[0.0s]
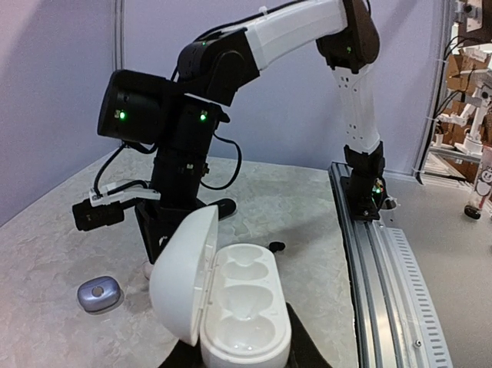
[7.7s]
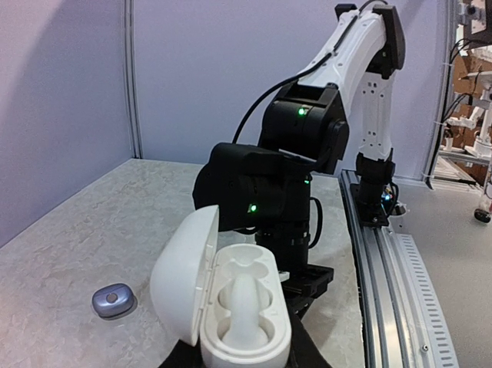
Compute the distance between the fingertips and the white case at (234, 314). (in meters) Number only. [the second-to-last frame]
0.028
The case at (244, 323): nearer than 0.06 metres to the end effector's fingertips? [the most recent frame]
Yes
